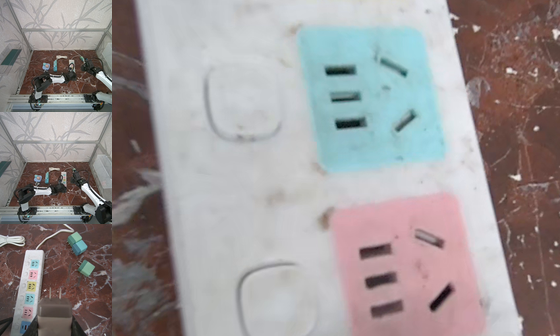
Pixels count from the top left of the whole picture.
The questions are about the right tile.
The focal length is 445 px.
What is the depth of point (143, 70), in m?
0.121
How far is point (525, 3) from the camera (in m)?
0.173
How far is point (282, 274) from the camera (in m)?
0.095
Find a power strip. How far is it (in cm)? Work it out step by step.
Position in the image: (268, 219)
Edges: (171, 248), (490, 201)
Size in the image = √((490 − 171)² + (248 − 201)²) = 322 px
True size ≈ 7.6 cm
Distance from the camera = focal length × true size / size in the image = 445 × 7.6 / 322 = 10.5 cm
